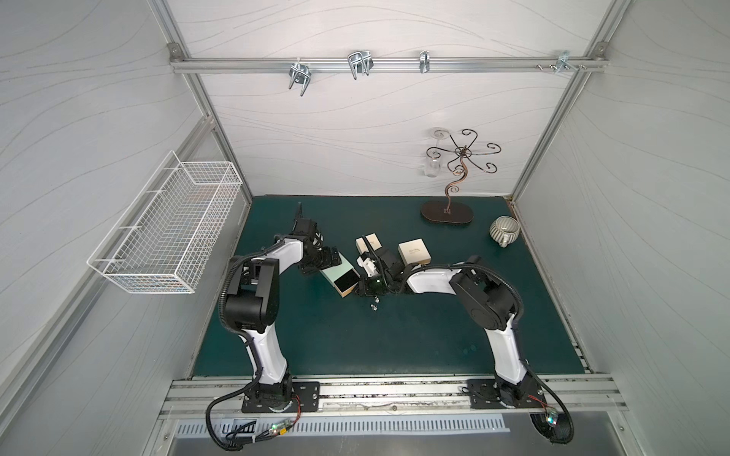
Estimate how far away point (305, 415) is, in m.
0.723
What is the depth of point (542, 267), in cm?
107.8
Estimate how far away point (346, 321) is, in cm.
89.8
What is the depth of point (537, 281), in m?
1.003
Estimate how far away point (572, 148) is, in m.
0.939
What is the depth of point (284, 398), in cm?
68.2
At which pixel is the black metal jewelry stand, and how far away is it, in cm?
(459, 213), 117.3 cm
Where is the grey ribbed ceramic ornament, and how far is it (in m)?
(505, 229), 1.109 m
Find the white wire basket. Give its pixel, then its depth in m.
(194, 203), 0.772 m
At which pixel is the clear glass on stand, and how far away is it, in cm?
(432, 160), 105.4 cm
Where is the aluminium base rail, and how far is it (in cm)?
(432, 394), 76.8 cm
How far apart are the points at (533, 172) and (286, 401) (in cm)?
117.1
